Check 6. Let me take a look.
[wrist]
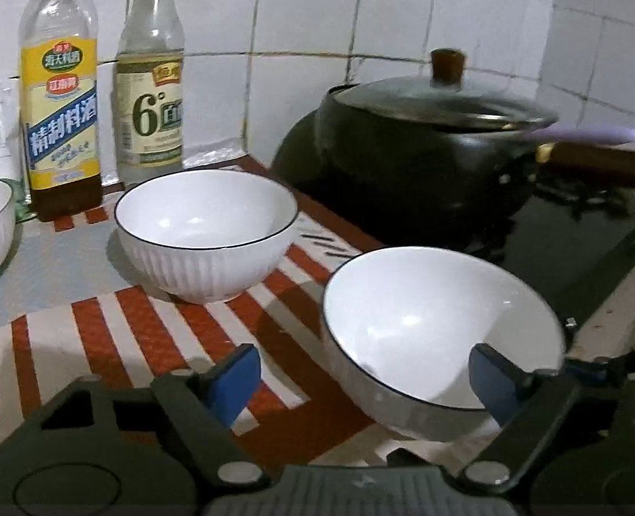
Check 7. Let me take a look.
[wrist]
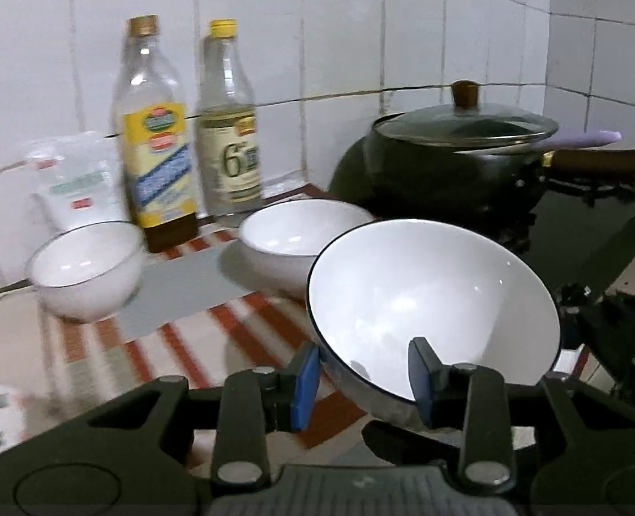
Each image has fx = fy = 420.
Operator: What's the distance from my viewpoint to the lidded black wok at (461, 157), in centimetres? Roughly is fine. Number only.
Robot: 45
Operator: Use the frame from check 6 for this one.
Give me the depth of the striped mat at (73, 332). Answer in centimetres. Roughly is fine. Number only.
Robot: 23
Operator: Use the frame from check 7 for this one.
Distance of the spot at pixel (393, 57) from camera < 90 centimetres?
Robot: Yep
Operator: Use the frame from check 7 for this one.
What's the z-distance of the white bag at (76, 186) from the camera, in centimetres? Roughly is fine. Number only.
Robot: 42
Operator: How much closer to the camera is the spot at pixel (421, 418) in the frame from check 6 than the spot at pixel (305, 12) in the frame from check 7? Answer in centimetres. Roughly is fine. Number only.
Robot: 37
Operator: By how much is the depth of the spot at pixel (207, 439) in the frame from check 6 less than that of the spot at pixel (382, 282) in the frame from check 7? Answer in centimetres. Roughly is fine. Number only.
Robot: 15
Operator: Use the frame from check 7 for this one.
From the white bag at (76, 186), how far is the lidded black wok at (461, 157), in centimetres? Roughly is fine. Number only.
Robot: 44
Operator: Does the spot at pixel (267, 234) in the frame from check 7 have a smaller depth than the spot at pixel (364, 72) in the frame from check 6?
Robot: Yep
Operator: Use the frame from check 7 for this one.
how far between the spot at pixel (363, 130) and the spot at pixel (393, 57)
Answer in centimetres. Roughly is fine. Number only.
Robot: 14
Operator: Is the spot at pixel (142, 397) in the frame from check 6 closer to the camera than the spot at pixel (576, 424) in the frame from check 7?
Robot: Nope
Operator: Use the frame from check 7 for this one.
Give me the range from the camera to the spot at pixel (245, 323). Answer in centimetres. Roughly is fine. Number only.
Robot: 35
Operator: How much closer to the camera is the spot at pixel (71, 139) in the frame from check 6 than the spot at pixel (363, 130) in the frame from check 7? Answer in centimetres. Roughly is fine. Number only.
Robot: 34
